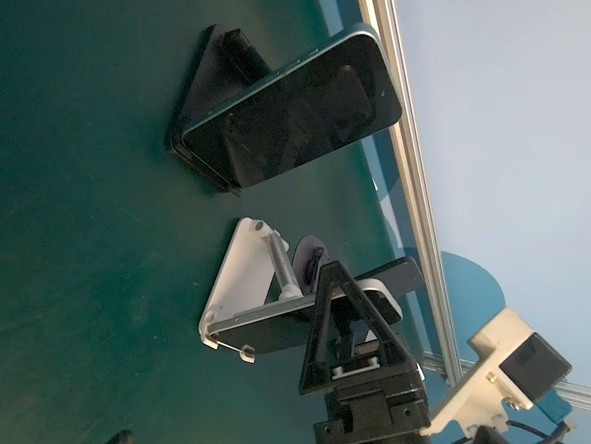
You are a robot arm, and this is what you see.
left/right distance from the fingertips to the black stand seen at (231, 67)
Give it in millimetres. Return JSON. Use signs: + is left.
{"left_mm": 60}
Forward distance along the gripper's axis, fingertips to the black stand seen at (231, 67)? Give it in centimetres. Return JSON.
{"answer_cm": 25.8}
